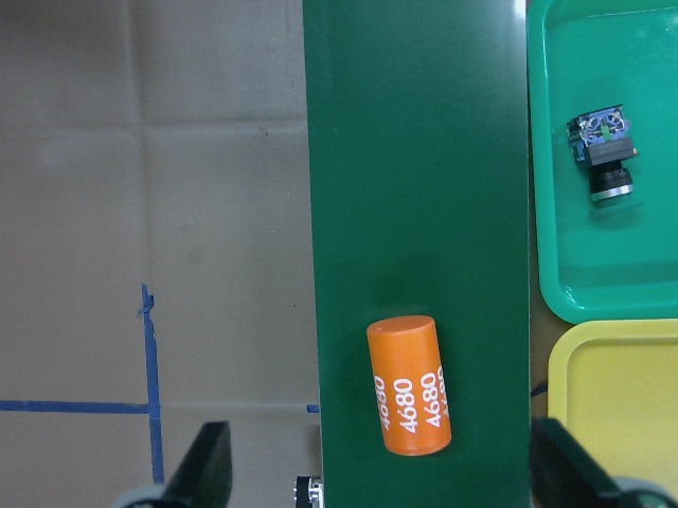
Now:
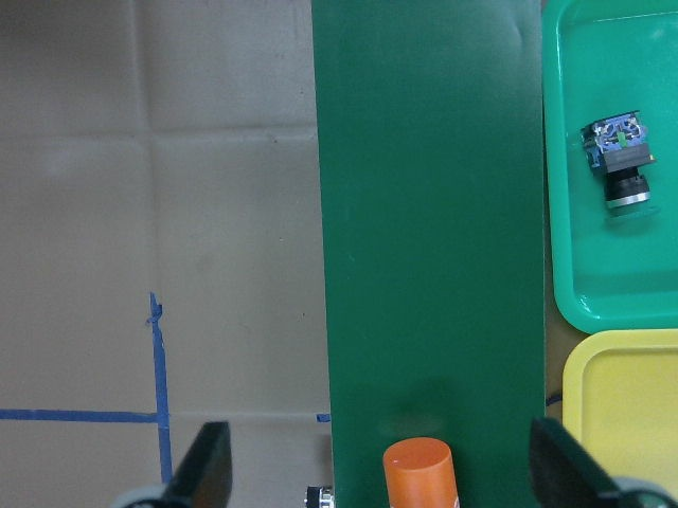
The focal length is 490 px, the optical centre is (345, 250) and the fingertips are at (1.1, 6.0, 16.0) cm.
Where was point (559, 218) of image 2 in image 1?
[545, 210]
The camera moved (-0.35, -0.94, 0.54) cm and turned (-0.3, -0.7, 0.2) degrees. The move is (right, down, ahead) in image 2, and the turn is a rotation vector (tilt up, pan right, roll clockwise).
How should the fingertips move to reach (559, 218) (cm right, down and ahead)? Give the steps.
In image 1: (545, 210)
Lens distortion: small
Corrected for the turn = (545, 210) rotated by (0.3, 0.7, -0.2) degrees = (552, 206)
Disparity in y = 206 − 218 = -12 px
Pixels from centre = 206 − 250 = -44 px
Depth = (focal length × move down − pixels from centre × move ahead) ÷ disparity = (490 × (-0.94) − (-44) × 0.54) ÷ (-12) = (-460.6 − (-23.76)) ÷ (-12) = -436.84 ÷ (-12) = 36.4 cm
Right of the camera = (x − centre x) × depth ÷ focal length = (559 − 345) × 36.4 ÷ 490 = 15.9 cm
Down from the camera = (y − centre y) × depth ÷ focal length = (218 − 250) × 36.4 ÷ 490 = -2.4 cm
From the fingertips = (right, down, depth) − fingertips = (15.9, -2.4, 36.4) − (1.1, 6.0, 16.0) = (14.8, -8.4, 20.4) cm
Between the fingers? no
